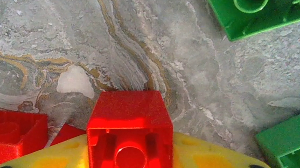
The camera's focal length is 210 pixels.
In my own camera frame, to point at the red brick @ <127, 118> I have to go up.
